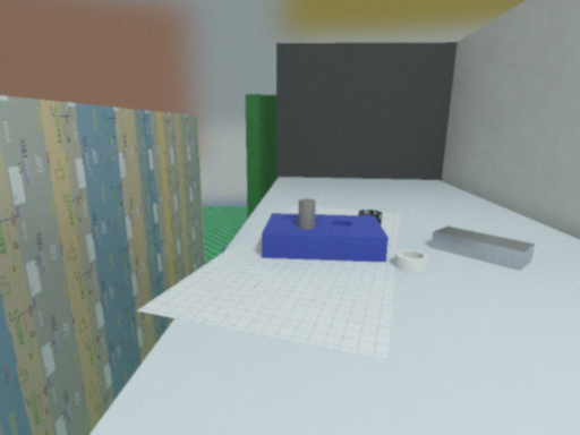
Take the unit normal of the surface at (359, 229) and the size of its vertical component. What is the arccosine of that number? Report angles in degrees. 0 deg
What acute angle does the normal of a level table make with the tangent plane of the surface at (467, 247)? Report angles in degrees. 0 deg
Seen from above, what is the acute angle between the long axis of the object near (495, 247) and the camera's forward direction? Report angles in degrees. 43 deg
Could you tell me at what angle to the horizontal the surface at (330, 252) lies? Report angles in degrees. 90 deg
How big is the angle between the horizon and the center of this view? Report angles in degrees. 14 deg
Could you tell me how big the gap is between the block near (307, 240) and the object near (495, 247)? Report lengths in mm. 93 mm
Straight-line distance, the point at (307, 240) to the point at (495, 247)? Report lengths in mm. 290 mm
